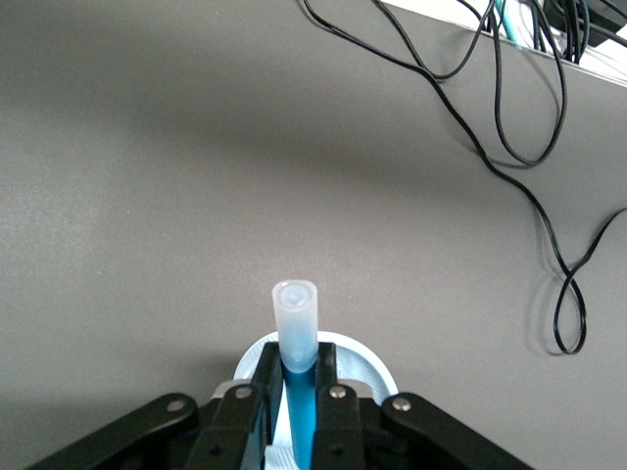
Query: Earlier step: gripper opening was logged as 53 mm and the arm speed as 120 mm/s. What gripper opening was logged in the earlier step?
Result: 53 mm
Query: What's farther from the viewpoint: the spot at (415, 416) or the spot at (82, 151)?
Result: The spot at (82, 151).
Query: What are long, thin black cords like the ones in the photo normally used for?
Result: They are normally used to carry power or data between devices.
Query: Figure out whether the blue marker @ (302, 406) or the spot at (213, 197) is nearer the camera.
Result: The blue marker @ (302, 406).
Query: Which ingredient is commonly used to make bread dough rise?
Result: Yeast
Query: What's the camera depth reading for the spot at (177, 142), in metres?
Result: 0.294 metres.
Query: Need to know the nearer one: the spot at (251, 35) or the spot at (602, 215).
Result: The spot at (251, 35).
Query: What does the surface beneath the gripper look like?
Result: It is a plain, smooth grey surface.
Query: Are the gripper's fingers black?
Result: Yes, the gripper's fingers are black.
